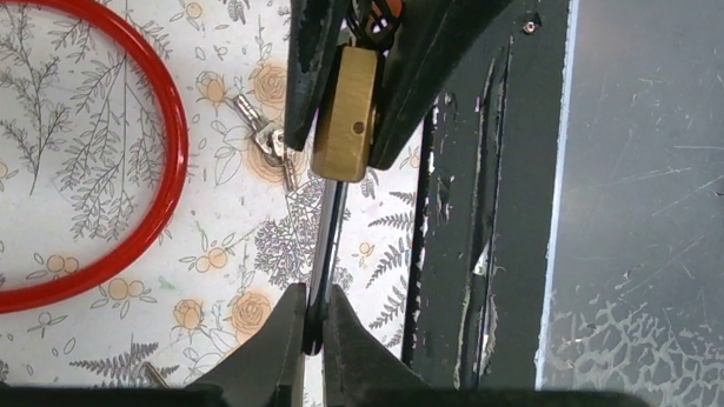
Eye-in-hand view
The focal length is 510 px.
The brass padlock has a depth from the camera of 3.9 inches.
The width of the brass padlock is 0.4 inches.
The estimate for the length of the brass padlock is 1.0 inches.
